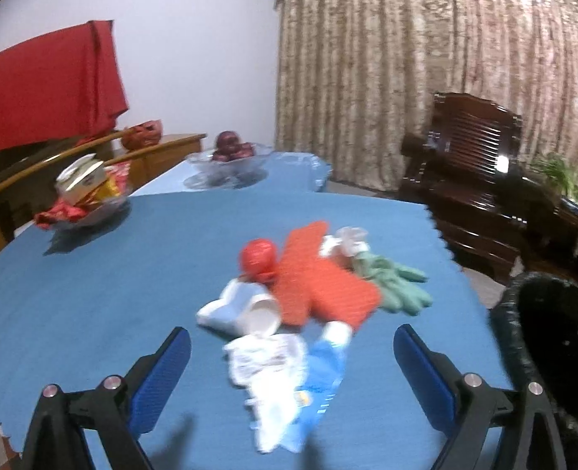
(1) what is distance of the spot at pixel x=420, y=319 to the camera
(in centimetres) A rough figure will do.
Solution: 28 centimetres
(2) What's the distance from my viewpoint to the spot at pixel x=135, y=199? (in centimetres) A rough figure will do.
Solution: 64 centimetres
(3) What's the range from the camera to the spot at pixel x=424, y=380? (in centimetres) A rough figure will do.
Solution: 7 centimetres
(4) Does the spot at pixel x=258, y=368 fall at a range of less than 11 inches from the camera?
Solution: yes
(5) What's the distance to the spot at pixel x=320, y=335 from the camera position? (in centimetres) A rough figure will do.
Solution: 27 centimetres
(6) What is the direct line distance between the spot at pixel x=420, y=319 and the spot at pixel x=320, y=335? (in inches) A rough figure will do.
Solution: 5 inches
